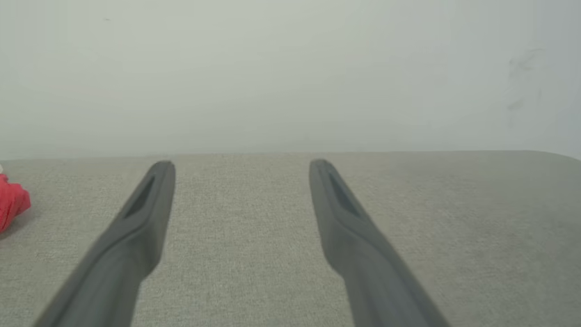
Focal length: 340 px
distant one of the surface at (19, 242), the surface at (561, 243): The surface at (561, 243).
estimated depth of the surface at (289, 226): 339 mm.
the surface at (339, 300) depth (from camera): 272 mm.
lens-to-surface at (559, 189) distance: 485 mm.
